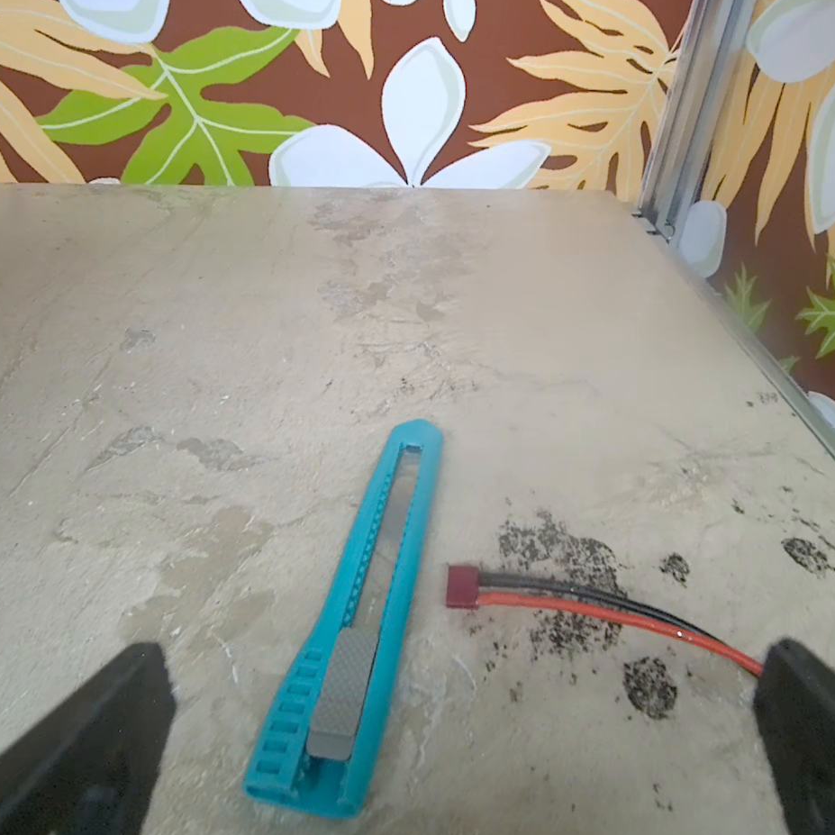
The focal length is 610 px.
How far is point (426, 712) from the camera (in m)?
0.191
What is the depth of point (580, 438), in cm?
29.1
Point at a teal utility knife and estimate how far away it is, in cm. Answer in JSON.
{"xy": [316, 752], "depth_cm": 16.8}
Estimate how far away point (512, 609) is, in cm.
22.1
